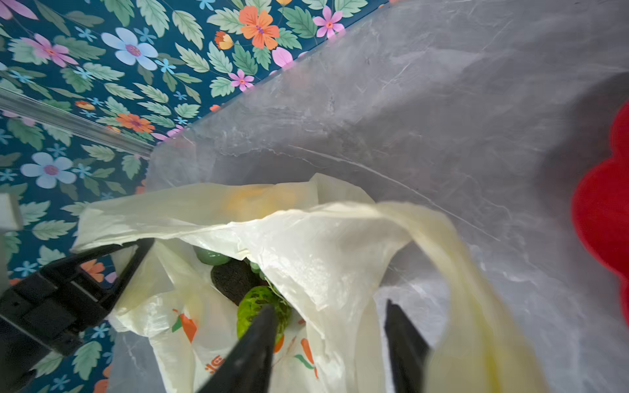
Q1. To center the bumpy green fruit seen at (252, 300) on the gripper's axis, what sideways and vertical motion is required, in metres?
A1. The gripper should go 0.075 m left and 0.107 m down.

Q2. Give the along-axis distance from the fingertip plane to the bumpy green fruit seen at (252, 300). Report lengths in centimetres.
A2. Something like 9.3 cm.

